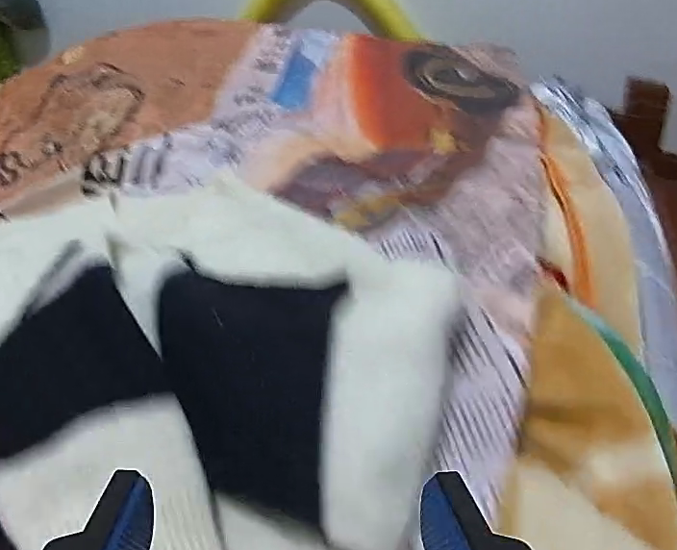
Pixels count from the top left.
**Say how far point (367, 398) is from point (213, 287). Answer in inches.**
about 4 in

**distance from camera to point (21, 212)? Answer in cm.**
about 51 cm

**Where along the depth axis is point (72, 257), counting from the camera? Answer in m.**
about 0.36 m

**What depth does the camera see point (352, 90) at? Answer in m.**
about 0.66 m

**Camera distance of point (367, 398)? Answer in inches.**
about 9 in

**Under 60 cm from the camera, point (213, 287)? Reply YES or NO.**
YES

